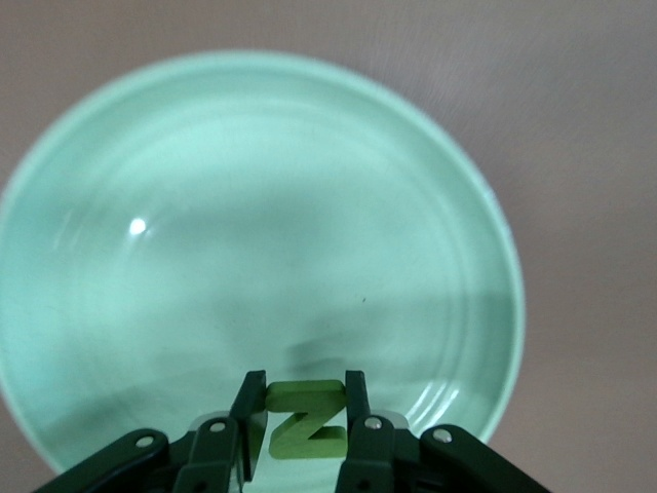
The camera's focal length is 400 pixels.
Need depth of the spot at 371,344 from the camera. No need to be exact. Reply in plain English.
Looks like 17 cm.
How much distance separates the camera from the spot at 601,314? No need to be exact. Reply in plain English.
It's about 18 cm away.
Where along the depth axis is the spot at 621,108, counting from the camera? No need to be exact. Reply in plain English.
Close to 16 cm.
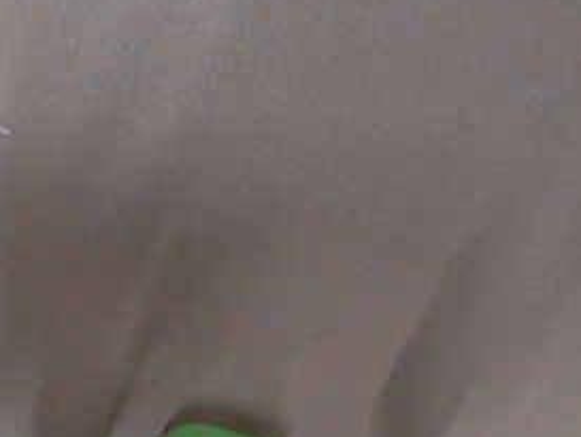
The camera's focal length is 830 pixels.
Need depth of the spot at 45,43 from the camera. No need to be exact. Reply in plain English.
Looks like 15 cm.
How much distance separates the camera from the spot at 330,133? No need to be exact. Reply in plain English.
It's about 16 cm away.
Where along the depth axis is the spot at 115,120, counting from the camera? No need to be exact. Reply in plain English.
Close to 15 cm.
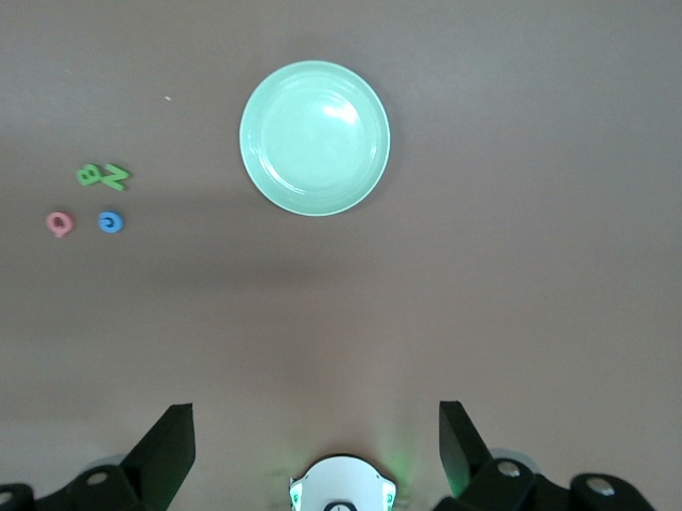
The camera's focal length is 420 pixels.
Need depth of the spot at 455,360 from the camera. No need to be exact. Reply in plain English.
Looks like 67 cm.
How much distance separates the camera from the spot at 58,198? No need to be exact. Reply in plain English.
It's about 61 cm away.
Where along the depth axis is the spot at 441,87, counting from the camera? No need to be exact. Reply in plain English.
Close to 55 cm.
